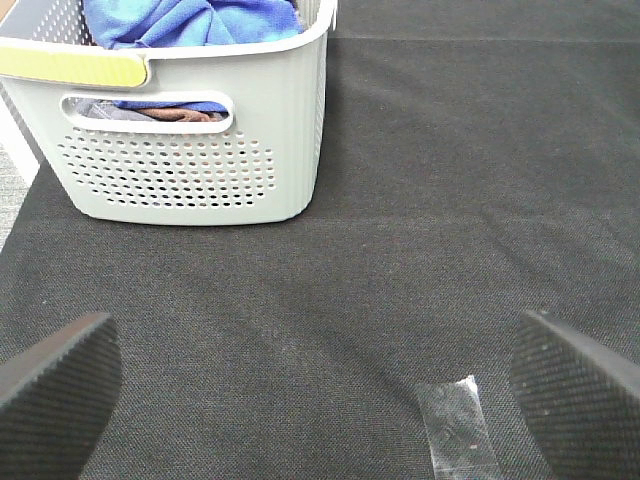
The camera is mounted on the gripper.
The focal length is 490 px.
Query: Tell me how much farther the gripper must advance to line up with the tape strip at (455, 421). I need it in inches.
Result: 6.9
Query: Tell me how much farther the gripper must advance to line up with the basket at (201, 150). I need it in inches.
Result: 11.0
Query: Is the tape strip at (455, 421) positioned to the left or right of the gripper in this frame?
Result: right
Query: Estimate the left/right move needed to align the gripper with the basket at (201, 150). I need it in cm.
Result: 8.7 to the left
